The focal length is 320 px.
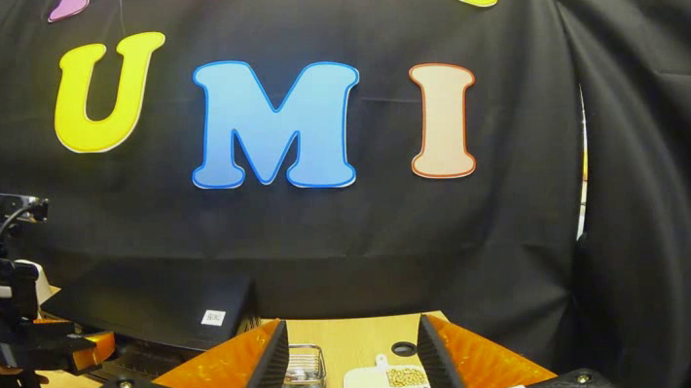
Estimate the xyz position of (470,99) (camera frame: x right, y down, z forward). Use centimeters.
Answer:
(29.0, -24.8, 65.2)

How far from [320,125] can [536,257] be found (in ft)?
2.08

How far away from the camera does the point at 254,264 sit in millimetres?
629

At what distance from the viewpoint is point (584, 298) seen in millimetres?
582

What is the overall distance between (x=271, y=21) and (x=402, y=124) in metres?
0.39

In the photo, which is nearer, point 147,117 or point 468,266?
point 147,117

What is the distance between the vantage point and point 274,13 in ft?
1.83

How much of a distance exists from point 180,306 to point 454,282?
0.60 m

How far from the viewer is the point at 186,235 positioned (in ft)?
1.96

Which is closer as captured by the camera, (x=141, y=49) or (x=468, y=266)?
(x=141, y=49)

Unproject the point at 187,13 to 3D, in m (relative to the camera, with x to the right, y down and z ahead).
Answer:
(-0.352, -0.457, 0.515)

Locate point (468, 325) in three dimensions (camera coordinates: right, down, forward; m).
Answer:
(0.309, 0.375, 0.676)

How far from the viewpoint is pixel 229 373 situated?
0.09 metres

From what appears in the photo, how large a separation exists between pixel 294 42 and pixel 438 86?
1.091 feet

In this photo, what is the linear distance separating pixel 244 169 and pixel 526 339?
84.0cm

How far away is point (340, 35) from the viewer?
591mm

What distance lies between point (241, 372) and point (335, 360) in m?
0.50

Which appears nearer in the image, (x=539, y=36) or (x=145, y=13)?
(x=145, y=13)

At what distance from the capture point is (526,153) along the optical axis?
2.172ft

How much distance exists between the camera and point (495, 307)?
672 mm

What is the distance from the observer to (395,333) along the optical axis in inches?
23.35
